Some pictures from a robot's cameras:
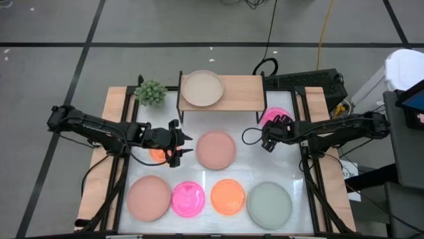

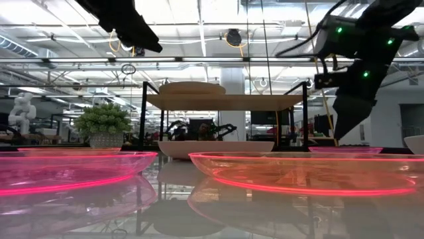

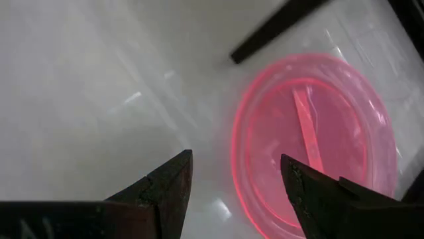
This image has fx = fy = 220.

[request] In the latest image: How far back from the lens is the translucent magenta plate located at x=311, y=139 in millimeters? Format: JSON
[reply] {"result_mm": 170}
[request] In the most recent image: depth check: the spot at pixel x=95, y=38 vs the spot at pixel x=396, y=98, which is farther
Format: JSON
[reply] {"result": "spot at pixel x=396, y=98"}
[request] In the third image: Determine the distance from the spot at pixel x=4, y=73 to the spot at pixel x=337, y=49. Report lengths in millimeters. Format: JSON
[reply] {"result_mm": 238}
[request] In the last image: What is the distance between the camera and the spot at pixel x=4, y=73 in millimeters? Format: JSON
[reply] {"result_mm": 111}
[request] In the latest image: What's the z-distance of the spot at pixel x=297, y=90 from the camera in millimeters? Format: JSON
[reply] {"result_mm": 170}
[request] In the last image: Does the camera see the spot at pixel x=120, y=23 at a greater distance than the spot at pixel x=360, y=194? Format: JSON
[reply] {"result": true}
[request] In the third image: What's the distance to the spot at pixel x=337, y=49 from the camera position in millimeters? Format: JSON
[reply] {"result_mm": 190}
